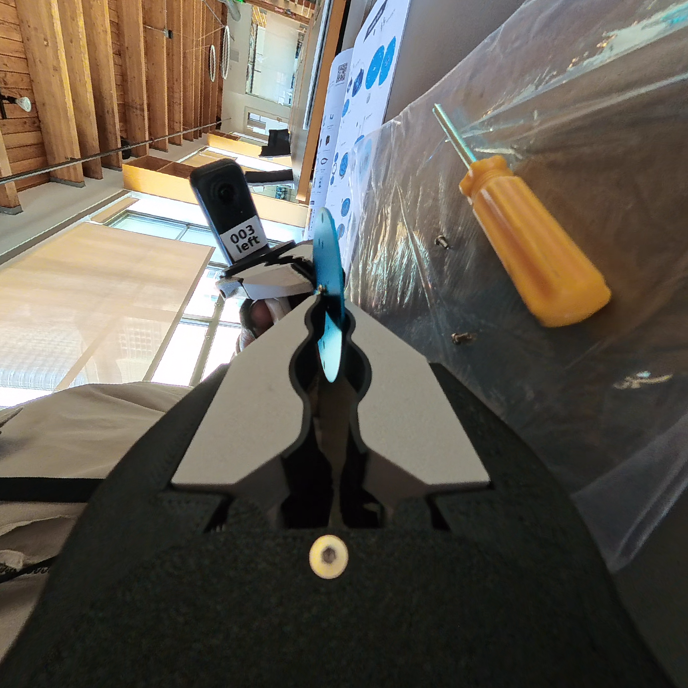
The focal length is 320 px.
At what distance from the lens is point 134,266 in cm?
293.7

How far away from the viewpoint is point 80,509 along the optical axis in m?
0.238

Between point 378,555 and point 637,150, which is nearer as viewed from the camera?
point 378,555

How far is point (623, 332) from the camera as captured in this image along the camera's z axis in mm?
76

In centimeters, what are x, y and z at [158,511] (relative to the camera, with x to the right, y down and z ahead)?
(-3.4, 3.1, 5.9)

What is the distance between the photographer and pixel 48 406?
11.87 inches

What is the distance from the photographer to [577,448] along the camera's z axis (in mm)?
83

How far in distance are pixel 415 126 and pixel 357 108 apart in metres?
0.208

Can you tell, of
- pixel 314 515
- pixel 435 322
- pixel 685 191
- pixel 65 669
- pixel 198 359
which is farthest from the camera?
pixel 198 359

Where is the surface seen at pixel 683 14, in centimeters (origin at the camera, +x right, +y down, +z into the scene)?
(7.5, -7.3, 7.1)

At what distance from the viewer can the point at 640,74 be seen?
7.8cm

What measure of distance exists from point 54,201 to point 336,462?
470.8 cm

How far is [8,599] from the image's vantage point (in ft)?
0.619

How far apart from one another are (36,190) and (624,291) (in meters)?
5.115

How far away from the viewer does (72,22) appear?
10.771 ft

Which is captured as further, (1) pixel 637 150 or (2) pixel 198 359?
(2) pixel 198 359

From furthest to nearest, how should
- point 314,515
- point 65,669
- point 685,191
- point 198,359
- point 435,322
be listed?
point 198,359 → point 314,515 → point 435,322 → point 685,191 → point 65,669

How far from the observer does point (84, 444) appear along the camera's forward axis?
27.5cm

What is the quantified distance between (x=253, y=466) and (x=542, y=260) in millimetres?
85

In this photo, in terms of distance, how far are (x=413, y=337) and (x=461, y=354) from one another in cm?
4.2

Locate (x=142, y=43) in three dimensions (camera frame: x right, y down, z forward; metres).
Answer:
(-2.950, -4.410, 4.512)

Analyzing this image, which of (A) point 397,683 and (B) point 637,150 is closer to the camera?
(A) point 397,683
